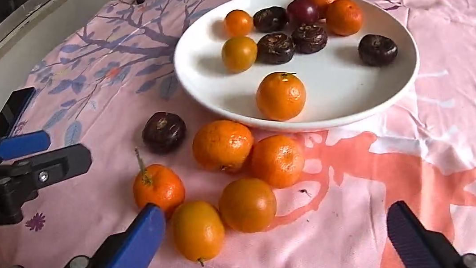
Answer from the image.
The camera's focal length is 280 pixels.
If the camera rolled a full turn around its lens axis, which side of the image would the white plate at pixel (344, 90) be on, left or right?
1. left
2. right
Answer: 2.
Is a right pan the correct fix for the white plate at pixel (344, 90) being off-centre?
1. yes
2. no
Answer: 1.
